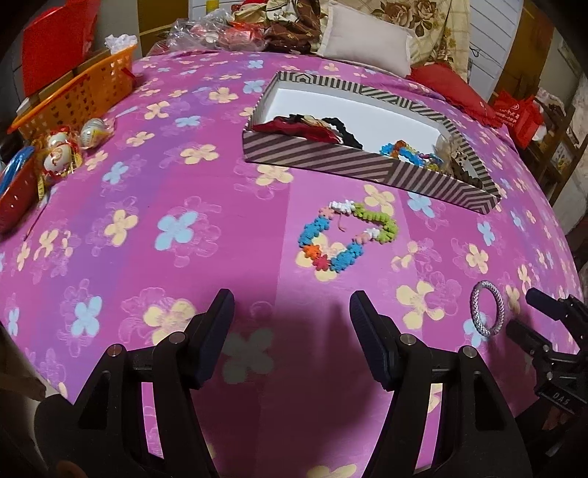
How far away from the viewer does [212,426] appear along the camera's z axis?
9.8 cm

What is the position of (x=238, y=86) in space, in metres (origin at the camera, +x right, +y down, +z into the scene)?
(-0.088, -0.257, 0.308)

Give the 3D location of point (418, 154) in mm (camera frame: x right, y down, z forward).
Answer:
(170, -114, 251)

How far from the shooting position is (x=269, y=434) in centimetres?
10.0

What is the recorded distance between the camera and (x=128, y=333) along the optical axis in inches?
4.73

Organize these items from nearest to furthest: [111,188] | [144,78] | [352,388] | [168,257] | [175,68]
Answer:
[352,388], [168,257], [111,188], [144,78], [175,68]

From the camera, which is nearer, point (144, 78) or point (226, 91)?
point (226, 91)

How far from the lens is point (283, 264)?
163 millimetres

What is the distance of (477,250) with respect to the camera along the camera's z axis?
0.629ft

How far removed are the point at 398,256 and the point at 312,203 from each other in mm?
88

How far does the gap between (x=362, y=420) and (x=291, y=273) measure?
0.384 ft

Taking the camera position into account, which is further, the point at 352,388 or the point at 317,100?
the point at 317,100

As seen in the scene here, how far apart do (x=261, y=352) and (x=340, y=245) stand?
0.326ft

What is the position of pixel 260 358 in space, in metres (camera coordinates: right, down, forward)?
(-0.019, 0.073, 0.127)

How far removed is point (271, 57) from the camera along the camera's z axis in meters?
0.489

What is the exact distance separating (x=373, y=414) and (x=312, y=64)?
68.9cm

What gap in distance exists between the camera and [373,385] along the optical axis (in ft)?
0.398

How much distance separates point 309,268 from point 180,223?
11.1 centimetres

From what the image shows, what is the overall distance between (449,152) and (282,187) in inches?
9.82

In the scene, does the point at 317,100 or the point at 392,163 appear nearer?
the point at 392,163

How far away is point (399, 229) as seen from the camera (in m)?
0.193

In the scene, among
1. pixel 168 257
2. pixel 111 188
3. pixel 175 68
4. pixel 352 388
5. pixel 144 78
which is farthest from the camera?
pixel 175 68

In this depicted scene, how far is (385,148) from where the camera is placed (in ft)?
0.808
